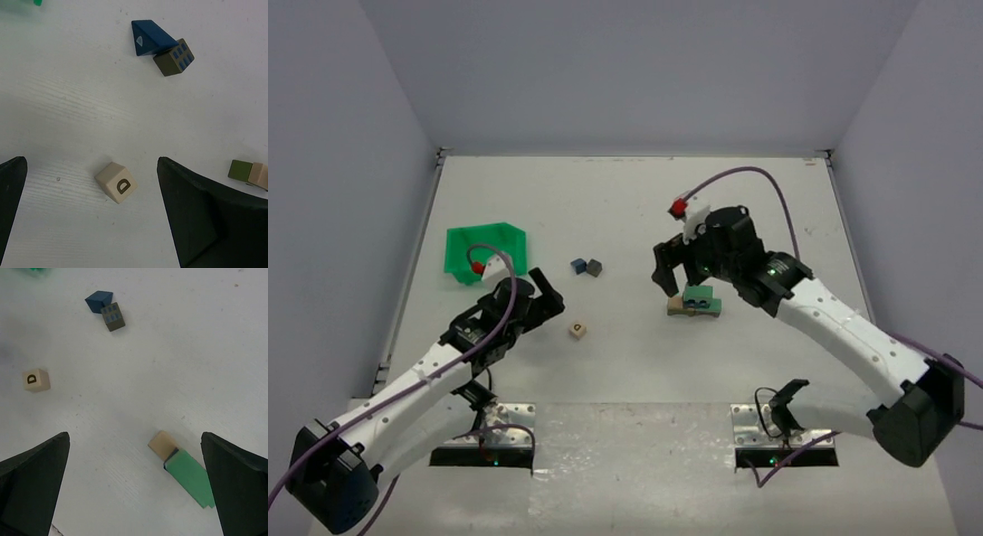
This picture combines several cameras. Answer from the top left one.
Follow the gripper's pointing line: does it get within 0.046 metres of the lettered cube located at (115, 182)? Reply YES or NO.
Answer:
NO
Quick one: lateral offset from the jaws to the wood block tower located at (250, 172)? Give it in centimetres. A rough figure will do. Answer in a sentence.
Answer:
The horizontal offset in the image from the tool tip to the wood block tower located at (250, 172) is 23 centimetres right.
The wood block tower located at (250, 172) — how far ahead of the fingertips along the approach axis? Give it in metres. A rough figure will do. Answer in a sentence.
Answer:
Along where the gripper points, the separation between its tips and the wood block tower located at (250, 172) is 0.09 metres.
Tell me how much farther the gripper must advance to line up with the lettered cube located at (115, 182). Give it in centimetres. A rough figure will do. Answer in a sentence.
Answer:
Ignoring sideways offset, the lettered cube located at (115, 182) is ahead of the fingertips along the approach axis by 3 centimetres.
